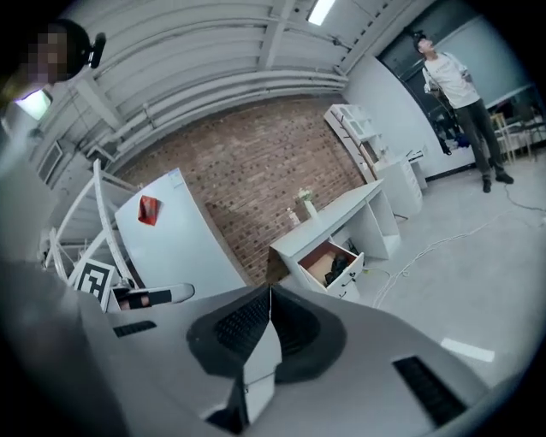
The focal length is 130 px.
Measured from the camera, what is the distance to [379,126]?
1.656 metres

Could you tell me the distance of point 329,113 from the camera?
148.6 cm

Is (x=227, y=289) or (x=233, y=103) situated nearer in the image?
(x=227, y=289)

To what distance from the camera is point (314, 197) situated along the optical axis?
56.87 inches

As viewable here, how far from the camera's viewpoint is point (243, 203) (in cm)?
124.2

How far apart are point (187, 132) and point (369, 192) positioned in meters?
1.939

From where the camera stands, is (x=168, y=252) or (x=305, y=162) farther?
(x=305, y=162)

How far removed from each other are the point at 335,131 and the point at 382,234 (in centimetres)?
158.4

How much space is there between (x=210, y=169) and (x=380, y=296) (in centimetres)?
187.9

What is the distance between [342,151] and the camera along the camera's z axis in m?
1.660

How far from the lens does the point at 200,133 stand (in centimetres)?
118.8

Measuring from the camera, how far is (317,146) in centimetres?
154.7

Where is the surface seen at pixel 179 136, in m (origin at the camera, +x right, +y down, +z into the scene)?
(-1.064, -0.934, 1.123)

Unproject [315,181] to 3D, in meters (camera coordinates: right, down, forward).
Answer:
(0.509, -0.443, 1.472)

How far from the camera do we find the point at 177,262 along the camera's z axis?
0.544 metres

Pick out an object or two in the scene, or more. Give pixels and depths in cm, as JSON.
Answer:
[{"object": "drawer", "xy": [318, 258], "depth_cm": 87.8}]

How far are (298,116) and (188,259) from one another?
2073 mm

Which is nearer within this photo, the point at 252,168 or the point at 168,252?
the point at 168,252
